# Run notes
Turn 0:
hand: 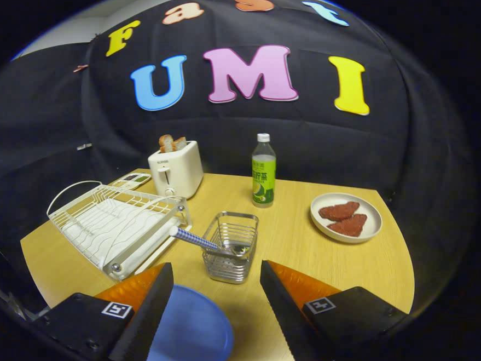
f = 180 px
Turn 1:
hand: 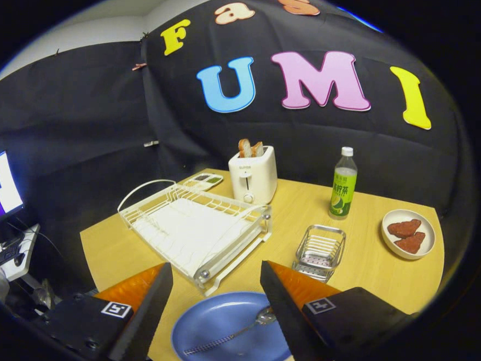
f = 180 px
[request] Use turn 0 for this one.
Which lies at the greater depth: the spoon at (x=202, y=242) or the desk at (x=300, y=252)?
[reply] The desk.
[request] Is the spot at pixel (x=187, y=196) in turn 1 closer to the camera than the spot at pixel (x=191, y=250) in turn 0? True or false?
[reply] False.
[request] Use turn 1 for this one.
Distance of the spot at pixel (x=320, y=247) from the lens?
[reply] About 34.9 cm.
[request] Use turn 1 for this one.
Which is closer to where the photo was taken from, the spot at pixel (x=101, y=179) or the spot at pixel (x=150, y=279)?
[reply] The spot at pixel (x=150, y=279).
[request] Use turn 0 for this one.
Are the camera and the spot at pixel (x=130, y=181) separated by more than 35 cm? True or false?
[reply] True.
